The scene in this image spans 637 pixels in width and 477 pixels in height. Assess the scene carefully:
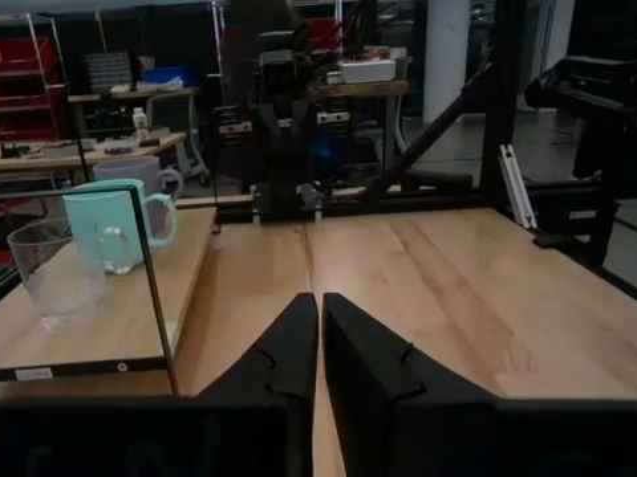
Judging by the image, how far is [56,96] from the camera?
4064 mm

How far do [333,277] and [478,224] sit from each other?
0.962 ft

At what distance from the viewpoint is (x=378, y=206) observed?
75.5 cm

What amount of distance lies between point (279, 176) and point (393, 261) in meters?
0.26

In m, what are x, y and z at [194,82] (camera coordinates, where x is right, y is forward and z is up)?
(-1.235, 4.190, 1.546)

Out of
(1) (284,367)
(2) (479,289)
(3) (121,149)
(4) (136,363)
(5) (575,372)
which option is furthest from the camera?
(3) (121,149)

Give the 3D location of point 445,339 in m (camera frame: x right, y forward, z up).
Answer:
(0.118, 0.412, -0.096)

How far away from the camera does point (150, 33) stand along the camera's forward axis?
4129 mm

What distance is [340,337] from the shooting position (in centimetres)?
8.8

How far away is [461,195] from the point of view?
2.580ft

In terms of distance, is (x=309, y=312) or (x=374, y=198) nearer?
(x=309, y=312)

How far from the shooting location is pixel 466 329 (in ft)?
1.40

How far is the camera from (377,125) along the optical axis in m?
2.70

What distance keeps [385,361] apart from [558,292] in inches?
19.48

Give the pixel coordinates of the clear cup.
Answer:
[59,270]

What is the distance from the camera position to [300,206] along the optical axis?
739mm

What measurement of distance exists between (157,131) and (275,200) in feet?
6.53

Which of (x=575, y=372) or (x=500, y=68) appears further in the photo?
(x=500, y=68)
